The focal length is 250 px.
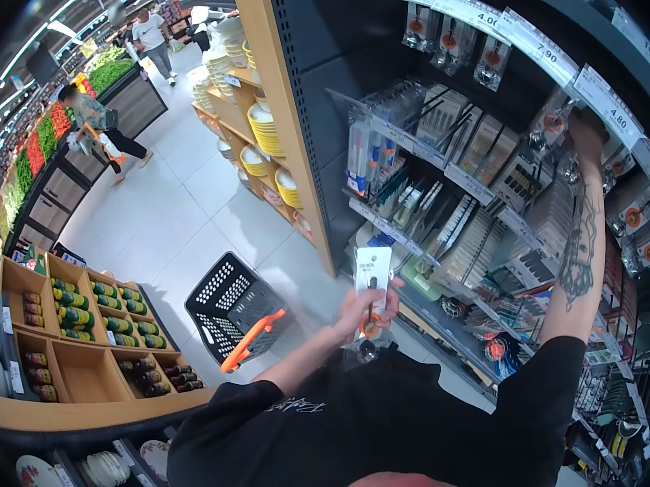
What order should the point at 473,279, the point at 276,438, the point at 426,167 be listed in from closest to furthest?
1. the point at 276,438
2. the point at 473,279
3. the point at 426,167

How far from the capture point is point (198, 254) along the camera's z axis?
5.887 ft

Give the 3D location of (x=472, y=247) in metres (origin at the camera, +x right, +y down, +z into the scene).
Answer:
(0.499, 0.009, 0.746)

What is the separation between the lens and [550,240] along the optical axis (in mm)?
367

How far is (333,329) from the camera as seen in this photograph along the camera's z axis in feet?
1.22

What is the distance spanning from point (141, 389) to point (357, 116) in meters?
1.63

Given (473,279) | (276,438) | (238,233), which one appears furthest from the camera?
(238,233)

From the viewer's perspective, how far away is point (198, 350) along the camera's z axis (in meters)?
1.54

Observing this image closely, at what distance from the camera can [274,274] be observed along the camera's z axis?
1.63 m

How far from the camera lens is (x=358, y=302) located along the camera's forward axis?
0.36 m

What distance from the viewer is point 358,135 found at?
56.1 centimetres

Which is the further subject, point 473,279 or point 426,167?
point 426,167

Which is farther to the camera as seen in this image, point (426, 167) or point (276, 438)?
point (426, 167)

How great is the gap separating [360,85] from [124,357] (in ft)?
5.17

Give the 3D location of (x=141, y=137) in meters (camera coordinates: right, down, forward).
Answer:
(-2.408, -1.416, 2.421)

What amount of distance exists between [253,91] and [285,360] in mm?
805

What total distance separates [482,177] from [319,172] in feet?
1.62

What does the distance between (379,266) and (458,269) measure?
19.88 inches

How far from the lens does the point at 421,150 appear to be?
41.5 cm

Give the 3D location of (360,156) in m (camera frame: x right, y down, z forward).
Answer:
(0.088, -0.223, 0.609)

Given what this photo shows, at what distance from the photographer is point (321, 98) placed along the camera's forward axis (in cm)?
47.2

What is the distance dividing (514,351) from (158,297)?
2.44 metres
